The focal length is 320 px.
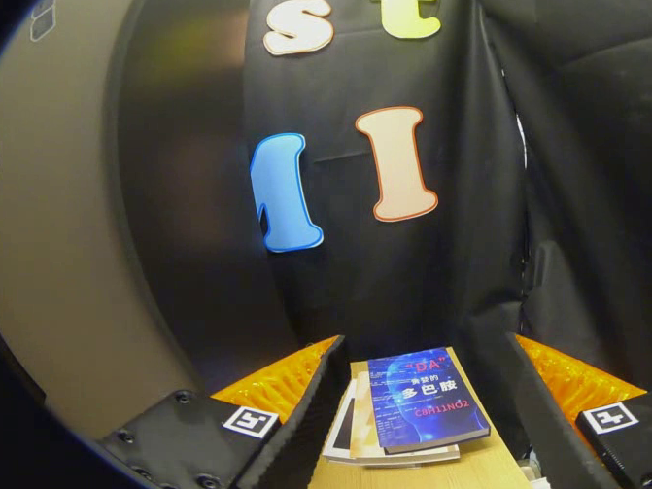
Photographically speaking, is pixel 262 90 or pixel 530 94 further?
pixel 262 90

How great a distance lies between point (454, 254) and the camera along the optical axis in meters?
0.80

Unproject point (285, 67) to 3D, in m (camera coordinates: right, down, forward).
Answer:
(-0.141, -0.497, 0.686)

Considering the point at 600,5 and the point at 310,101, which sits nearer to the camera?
the point at 600,5

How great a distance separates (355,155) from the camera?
0.73 meters

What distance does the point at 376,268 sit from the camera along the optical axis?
80.0 cm

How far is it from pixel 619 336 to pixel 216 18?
975 millimetres

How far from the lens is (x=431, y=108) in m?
0.70

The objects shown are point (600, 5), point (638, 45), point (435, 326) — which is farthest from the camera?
point (435, 326)

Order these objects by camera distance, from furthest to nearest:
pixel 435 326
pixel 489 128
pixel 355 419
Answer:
pixel 435 326 > pixel 489 128 > pixel 355 419

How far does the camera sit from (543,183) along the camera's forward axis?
576mm

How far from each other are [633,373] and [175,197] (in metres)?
0.83

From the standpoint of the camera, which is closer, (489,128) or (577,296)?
(577,296)

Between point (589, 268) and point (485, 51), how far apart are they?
692mm

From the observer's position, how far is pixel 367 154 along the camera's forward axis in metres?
0.73

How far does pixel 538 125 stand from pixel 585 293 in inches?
17.67

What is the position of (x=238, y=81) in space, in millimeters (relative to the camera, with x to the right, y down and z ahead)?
(-177, -307, 469)

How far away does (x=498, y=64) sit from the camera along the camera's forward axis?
1.927 feet

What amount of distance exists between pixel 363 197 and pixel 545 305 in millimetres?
565

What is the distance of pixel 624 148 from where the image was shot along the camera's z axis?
0.30 meters

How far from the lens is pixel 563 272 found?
591mm

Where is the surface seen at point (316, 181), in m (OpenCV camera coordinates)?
(-0.027, -0.170, 0.745)

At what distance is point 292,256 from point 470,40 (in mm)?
824
